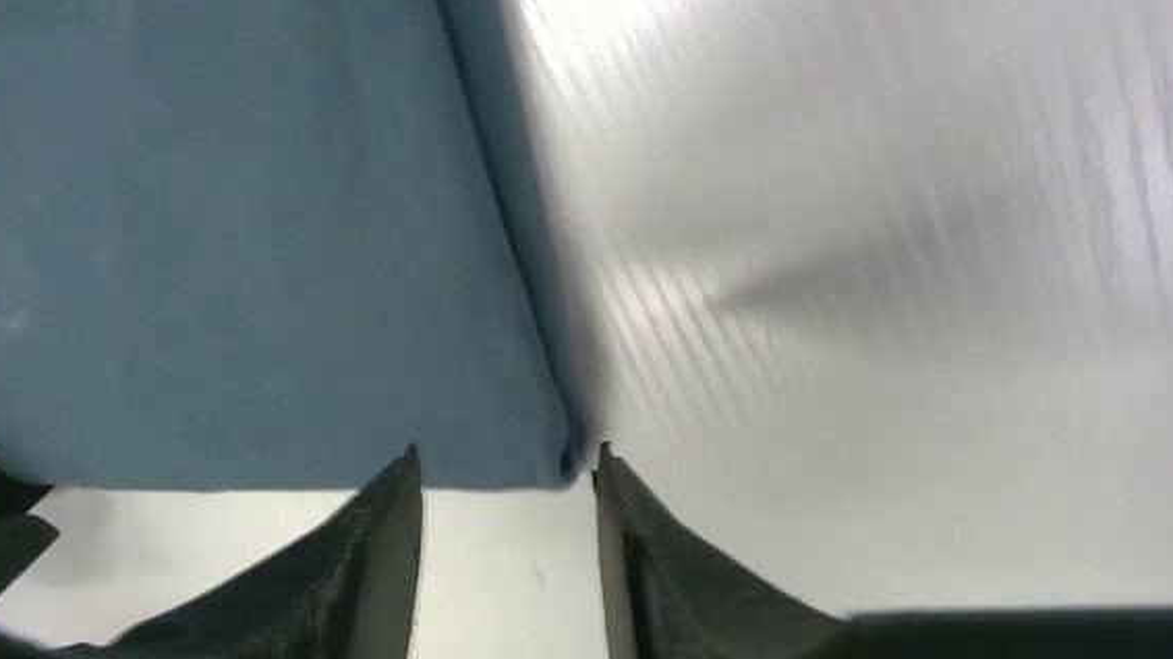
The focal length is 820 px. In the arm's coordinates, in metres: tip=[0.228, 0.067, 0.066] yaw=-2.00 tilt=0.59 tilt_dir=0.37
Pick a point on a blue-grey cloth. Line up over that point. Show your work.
Blue-grey cloth: pixel (193, 241)
Spot straight below the gripper: (607, 360)
Offset right in the image ≈ -0.112 m
Offset up in the image ≈ 0.017 m
Image right, in the arm's axes = (cos(yaw), sin(yaw)) = (cos(-2.00), sin(-2.00)) = (-0.416, -0.909)
Image up, in the arm's axes = (-sin(yaw), cos(yaw)) = (0.909, -0.416)
Move = offset right * image right + offset up * image up = -0.112 * (-0.416, -0.909) + 0.017 * (0.909, -0.416) = (0.062, 0.095) m
New position = tip + move = (0.228, 0.067) + (0.062, 0.095) = (0.290, 0.162) m
Distance to move = sqrt(0.062^2 + 0.095^2) = 0.113 m
Lined up before moving (within 0.02 m)? 0.113 >= 0.02, so no
